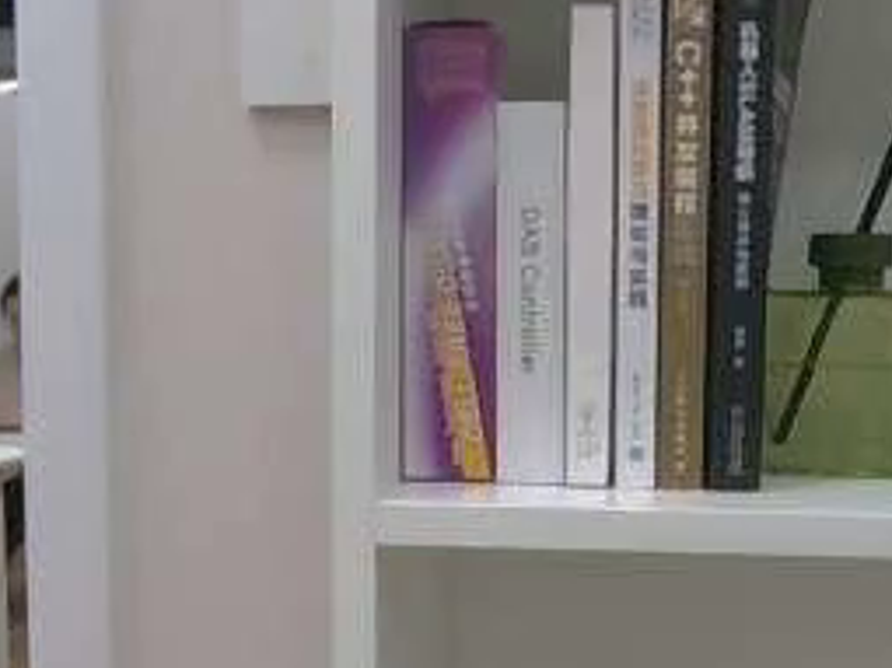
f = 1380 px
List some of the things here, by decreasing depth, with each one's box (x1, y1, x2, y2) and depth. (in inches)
- purple book: [402, 21, 504, 483], 23.9 in
- white book: [497, 101, 567, 486], 23.8 in
- white book: [563, 3, 616, 486], 23.3 in

